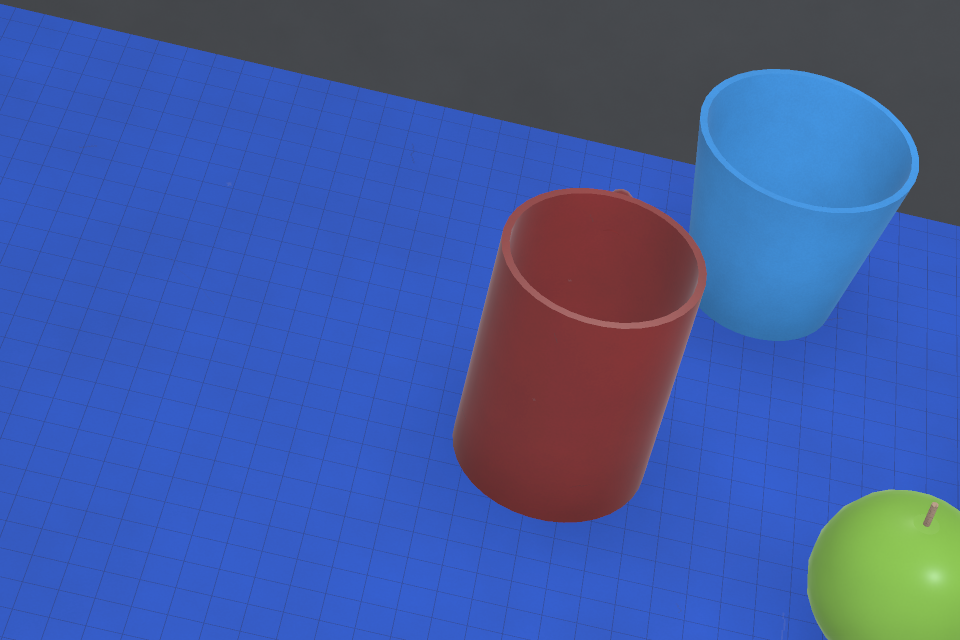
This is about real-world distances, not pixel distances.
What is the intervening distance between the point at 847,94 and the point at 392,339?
0.215 metres

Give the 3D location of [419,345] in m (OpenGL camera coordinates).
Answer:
(-0.024, -0.010, -1.013)

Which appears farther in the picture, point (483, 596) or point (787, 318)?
point (787, 318)

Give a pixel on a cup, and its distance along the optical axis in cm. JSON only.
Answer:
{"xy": [802, 159], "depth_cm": 107.3}

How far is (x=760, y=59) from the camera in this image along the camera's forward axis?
132.0 centimetres

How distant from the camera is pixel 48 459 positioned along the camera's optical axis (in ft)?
3.059

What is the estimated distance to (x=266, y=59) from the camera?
136.3 cm

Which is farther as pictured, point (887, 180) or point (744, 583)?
point (887, 180)

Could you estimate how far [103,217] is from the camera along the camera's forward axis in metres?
1.034

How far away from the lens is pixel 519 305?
0.902 m

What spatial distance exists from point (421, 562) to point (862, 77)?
49.5 centimetres

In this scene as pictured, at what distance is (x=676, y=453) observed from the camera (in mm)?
995

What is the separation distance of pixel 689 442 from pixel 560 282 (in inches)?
3.38

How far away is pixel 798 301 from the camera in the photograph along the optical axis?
1034mm

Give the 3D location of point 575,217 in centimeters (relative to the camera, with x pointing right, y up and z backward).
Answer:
(3.5, 3.8, -94.9)

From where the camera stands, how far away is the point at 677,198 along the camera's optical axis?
1111 mm

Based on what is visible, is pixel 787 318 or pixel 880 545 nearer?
pixel 880 545

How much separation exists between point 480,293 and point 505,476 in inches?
4.62
